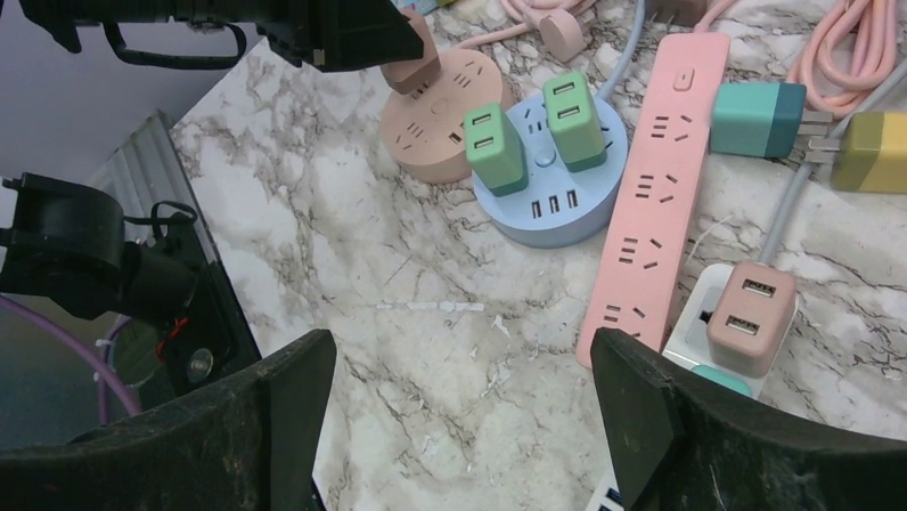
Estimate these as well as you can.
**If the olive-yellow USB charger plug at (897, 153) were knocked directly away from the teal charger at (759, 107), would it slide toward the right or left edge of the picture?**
Right.

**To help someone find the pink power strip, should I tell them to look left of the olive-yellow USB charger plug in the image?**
Yes.

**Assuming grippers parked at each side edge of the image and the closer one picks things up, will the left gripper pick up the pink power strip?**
No.

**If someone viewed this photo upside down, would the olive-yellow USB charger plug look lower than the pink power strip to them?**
Yes.

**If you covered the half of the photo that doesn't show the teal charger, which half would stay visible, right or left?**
Right.

